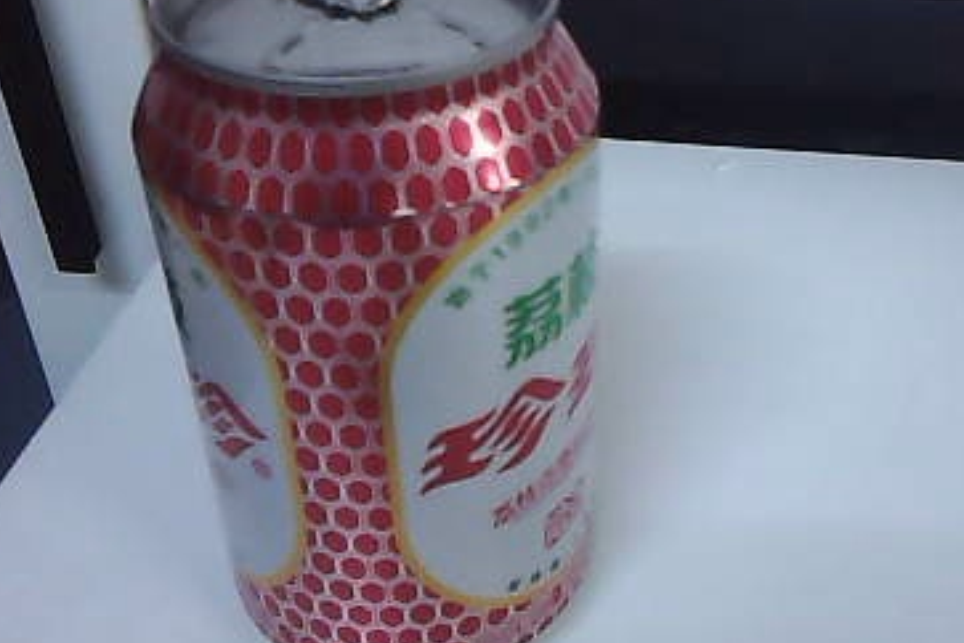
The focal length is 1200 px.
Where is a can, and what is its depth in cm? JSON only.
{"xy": [381, 309], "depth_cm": 15.5}
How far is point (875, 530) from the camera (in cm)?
23.5
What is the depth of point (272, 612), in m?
0.21
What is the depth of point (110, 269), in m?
0.42
